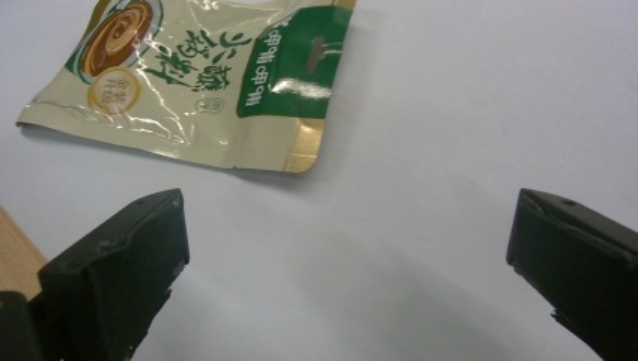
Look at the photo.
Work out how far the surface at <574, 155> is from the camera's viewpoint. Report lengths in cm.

Around 15.9 centimeters.

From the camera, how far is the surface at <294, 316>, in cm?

Looks like 13.3 centimeters.

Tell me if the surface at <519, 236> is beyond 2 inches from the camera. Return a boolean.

True

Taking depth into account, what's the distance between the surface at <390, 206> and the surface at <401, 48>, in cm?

My estimate is 10.6 centimeters.

